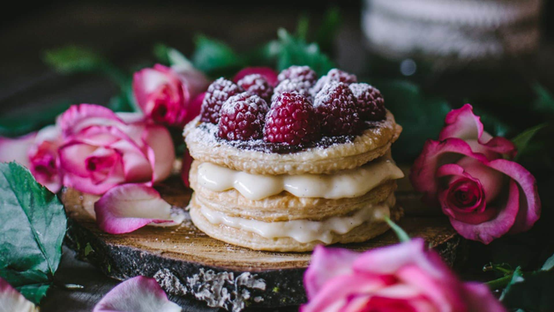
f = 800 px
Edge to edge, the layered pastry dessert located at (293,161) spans 78 millimetres.
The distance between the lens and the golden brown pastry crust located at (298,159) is 301 millimetres.
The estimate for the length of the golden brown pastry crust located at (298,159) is 76 millimetres.
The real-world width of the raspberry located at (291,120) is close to 20 millimetres.
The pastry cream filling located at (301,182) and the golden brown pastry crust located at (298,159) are 12 millimetres apart.
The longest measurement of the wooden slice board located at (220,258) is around 146 millimetres.
